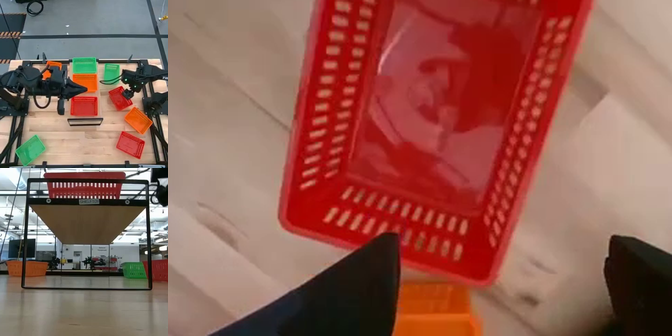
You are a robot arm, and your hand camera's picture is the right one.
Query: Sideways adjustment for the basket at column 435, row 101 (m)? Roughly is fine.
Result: left: 0.03
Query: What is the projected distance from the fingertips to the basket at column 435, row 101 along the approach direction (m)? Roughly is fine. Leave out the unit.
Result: 0.16
